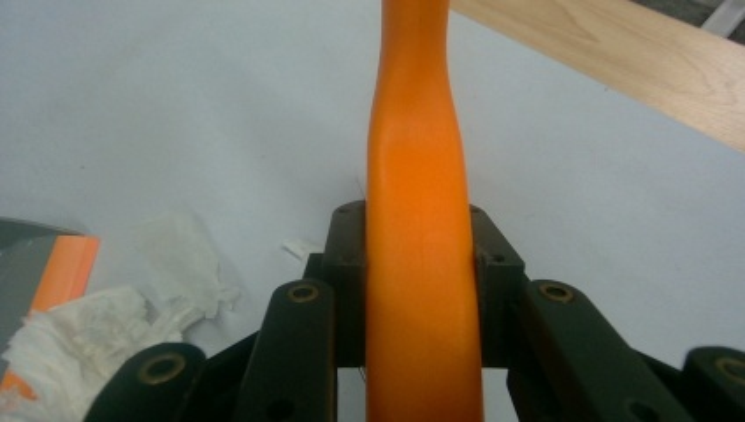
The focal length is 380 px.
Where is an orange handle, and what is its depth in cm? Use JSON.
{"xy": [422, 357], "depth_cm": 7.3}
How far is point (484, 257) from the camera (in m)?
0.078
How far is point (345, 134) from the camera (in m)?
0.196
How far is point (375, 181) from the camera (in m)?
0.089
